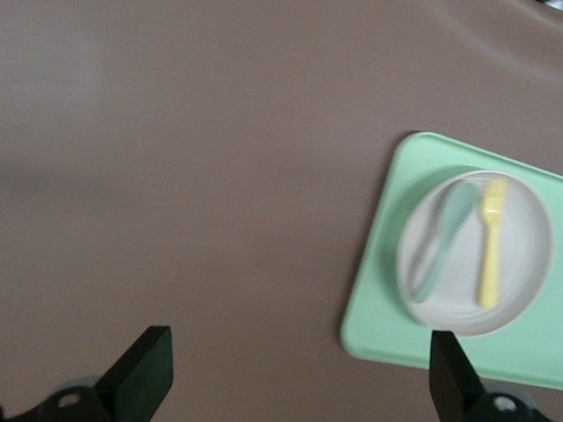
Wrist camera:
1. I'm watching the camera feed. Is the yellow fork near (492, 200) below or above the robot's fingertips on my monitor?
above
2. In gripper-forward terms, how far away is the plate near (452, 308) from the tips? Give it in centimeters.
34.7
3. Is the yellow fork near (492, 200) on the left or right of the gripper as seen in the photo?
right
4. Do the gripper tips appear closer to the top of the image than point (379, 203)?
no
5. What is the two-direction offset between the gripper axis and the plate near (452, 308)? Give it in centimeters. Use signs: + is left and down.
-15.7, 11.1
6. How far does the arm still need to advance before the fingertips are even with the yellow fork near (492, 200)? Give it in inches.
13.7
